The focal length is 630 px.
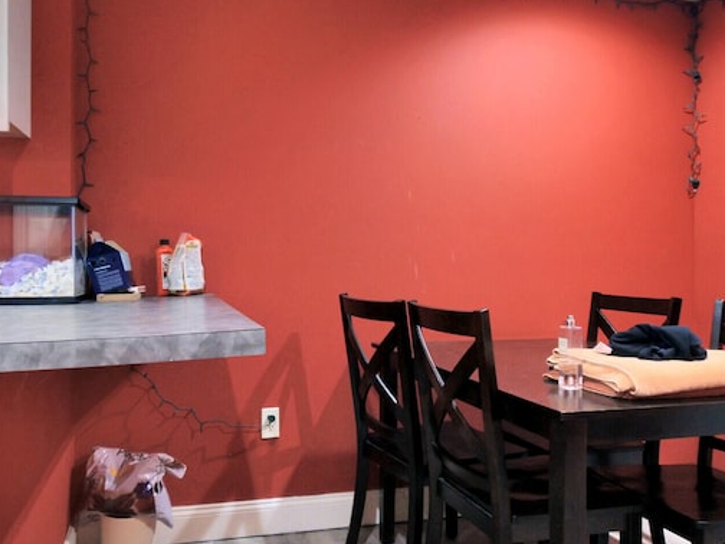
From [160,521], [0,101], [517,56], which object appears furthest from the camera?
[517,56]

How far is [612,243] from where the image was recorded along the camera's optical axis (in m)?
2.91

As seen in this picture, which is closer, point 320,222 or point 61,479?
point 61,479

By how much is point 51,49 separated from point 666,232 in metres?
2.67

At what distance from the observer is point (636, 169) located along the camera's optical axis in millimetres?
2951

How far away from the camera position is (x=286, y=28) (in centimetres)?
247

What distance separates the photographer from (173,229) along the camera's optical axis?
7.67ft

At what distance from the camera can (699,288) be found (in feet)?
9.88

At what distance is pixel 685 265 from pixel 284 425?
198 cm

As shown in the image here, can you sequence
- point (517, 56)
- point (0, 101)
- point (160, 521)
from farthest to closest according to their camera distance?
point (517, 56) > point (160, 521) > point (0, 101)

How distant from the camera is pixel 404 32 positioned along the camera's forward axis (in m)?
2.60

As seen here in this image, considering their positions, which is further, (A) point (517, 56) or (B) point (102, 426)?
(A) point (517, 56)

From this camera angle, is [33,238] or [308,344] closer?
[33,238]

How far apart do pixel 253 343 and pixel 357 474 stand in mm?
1291

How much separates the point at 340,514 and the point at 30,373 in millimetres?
1435

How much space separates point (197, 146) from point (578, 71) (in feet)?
5.56

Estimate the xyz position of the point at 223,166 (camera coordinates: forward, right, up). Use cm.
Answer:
(240, -53, 40)

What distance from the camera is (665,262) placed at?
3001 mm

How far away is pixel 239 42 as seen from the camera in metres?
2.42

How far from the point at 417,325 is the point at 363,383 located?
0.40 m

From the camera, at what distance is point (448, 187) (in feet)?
8.77

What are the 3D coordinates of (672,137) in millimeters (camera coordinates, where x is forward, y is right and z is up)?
(3005, 1418, 618)

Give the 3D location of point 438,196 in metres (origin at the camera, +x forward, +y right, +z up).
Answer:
(2.66, 0.31, 0.31)
